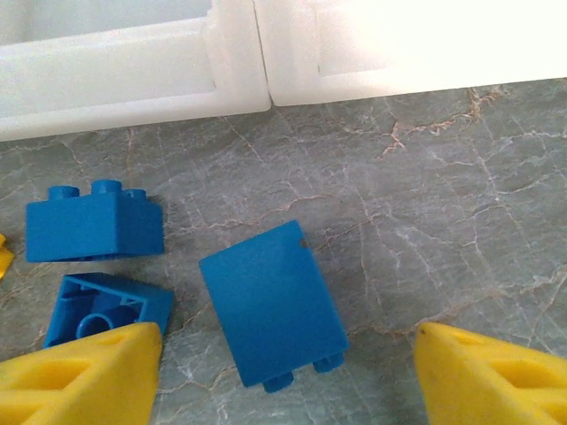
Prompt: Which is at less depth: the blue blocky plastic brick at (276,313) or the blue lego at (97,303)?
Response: The blue blocky plastic brick.

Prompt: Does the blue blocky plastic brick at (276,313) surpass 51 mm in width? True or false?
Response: False.

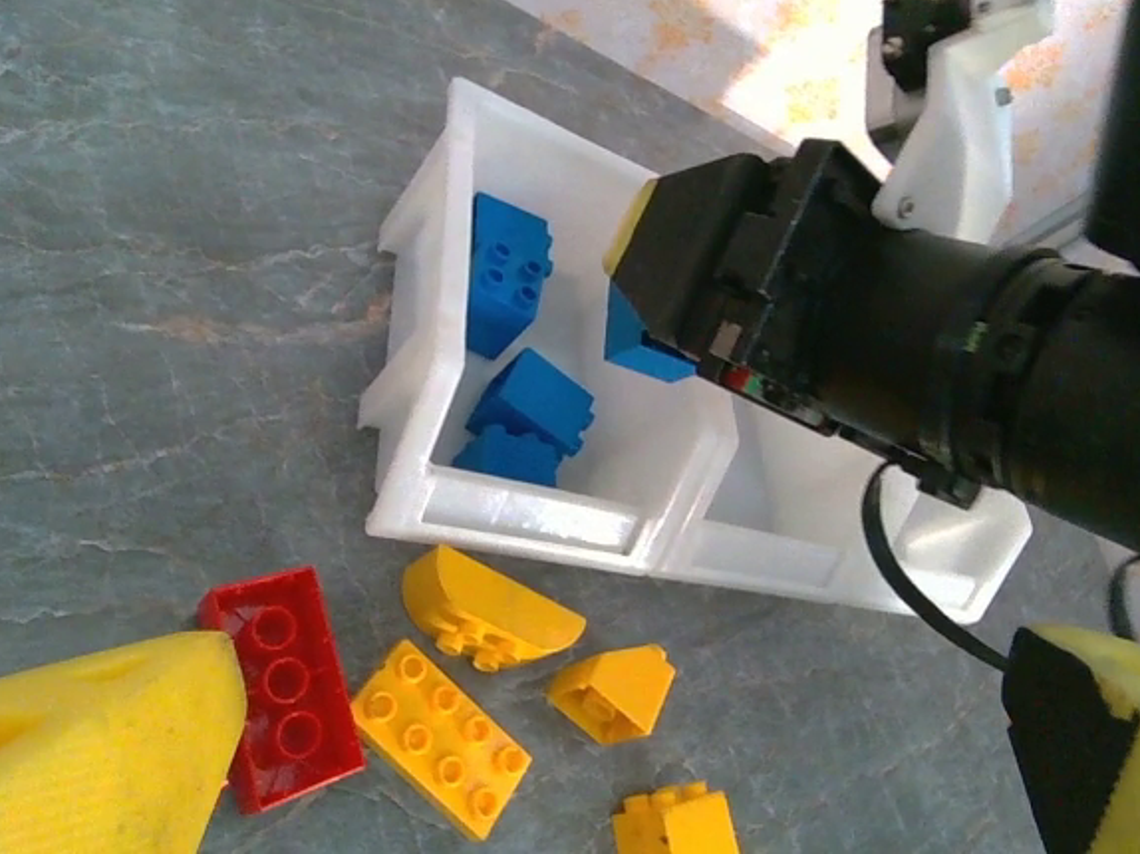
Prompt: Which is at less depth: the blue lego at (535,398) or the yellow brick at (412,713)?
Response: The yellow brick.

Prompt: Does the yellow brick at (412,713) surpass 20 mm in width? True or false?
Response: True.

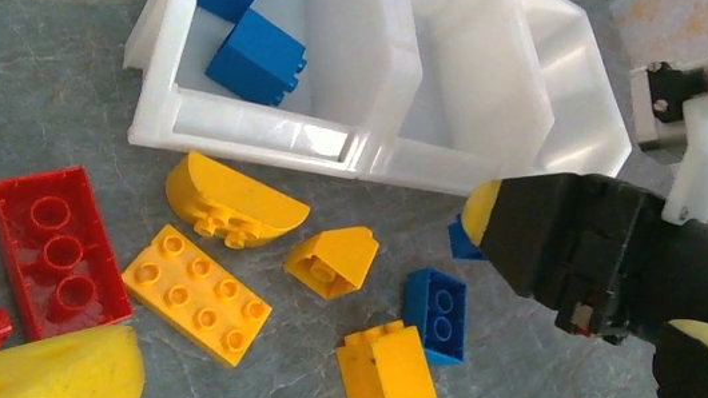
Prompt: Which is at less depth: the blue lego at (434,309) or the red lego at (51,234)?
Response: The red lego.

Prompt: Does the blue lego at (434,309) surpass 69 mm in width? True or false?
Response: False.

